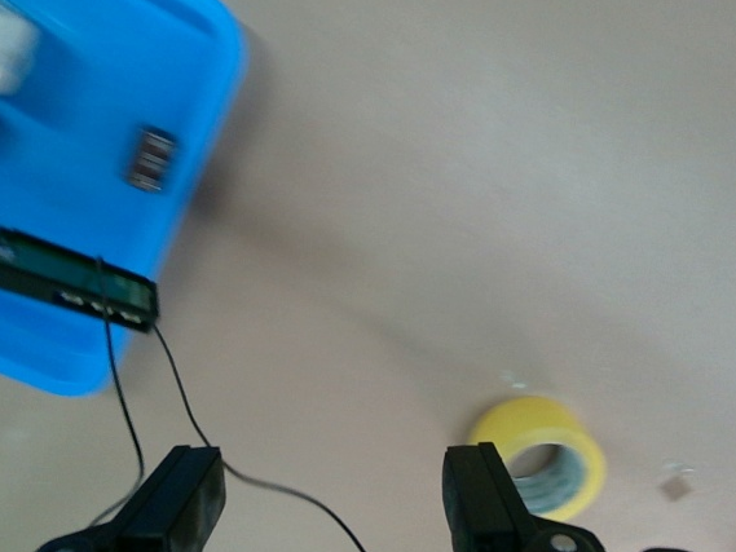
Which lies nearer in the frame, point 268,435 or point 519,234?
point 519,234

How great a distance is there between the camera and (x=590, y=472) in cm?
45.4

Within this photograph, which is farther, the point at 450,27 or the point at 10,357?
the point at 10,357

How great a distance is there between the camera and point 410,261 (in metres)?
0.418

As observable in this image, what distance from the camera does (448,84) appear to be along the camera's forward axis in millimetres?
375

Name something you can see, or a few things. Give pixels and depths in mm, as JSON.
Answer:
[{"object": "black connector strip", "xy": [66, 290], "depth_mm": 274}, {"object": "tape", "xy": [541, 456], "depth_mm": 484}]

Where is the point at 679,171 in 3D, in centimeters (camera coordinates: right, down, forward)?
(25.2, -8.5, 40.3)

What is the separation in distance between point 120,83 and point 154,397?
0.869 feet

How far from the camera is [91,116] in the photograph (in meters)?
0.369

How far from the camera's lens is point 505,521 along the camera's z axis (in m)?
0.112

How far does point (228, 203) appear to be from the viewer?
395mm

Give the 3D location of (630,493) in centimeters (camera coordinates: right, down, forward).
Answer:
(27.0, 22.3, 50.8)

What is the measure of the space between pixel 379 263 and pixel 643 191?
8.77 inches

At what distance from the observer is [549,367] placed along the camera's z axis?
1.499 feet

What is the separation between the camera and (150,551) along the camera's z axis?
0.345 ft

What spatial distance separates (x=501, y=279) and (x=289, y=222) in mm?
184

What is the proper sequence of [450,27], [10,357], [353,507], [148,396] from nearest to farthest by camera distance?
1. [450,27]
2. [10,357]
3. [148,396]
4. [353,507]

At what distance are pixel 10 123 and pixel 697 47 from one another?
514 mm
